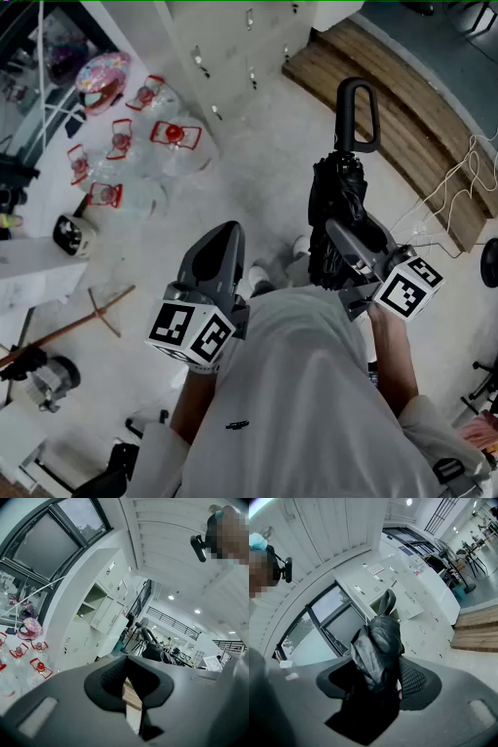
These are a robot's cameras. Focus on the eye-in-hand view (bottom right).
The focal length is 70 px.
Prompt: Estimate the real-world distance between the point at x=367, y=579 and the bunched canopy near x=377, y=649.
Response: 36.3 inches

Prompt: In this picture, how far from the camera is the point at x=436, y=630?
Response: 31.5 inches

Prompt: Compute the norm of the vector from the point at x=367, y=669 to the point at x=436, y=630.
Response: 44.0 inches

Prompt: Compute the depth of the bunched canopy near x=377, y=649 in camera coordinates.
Response: 3.1 inches

